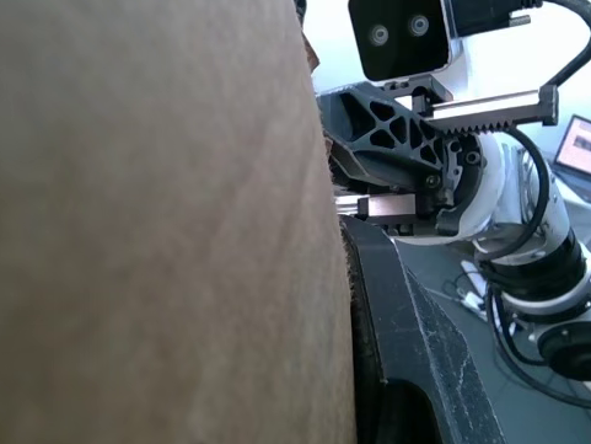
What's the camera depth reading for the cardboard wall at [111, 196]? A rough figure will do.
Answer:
around 4 centimeters
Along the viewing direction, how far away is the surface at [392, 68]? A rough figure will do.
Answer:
around 21 centimeters
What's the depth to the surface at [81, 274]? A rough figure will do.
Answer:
around 4 centimeters
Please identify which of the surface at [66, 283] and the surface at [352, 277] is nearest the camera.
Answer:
the surface at [66, 283]
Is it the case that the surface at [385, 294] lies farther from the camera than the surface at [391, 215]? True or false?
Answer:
false
